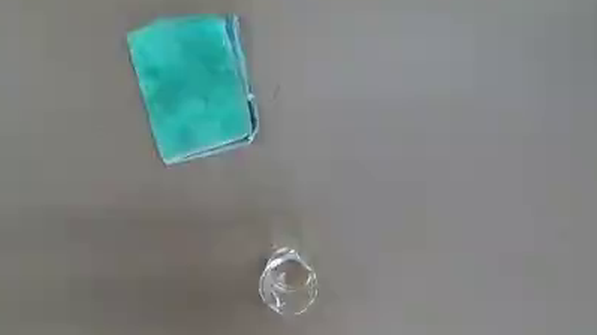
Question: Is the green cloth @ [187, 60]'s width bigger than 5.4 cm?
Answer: Yes

